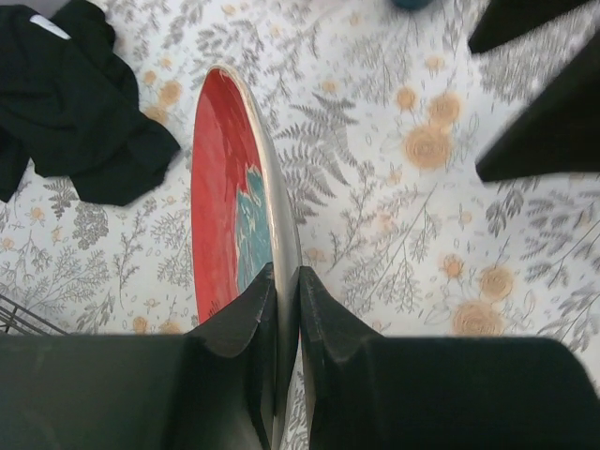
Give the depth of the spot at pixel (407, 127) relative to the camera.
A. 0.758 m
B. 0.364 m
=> B. 0.364 m
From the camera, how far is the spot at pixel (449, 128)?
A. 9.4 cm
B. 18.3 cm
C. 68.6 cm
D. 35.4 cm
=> D. 35.4 cm
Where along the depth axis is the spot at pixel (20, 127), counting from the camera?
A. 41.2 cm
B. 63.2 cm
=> A. 41.2 cm
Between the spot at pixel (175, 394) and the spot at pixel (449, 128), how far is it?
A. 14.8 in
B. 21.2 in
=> A. 14.8 in
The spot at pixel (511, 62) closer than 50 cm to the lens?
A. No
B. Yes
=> B. Yes
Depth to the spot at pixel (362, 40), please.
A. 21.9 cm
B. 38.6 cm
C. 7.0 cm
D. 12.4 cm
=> B. 38.6 cm
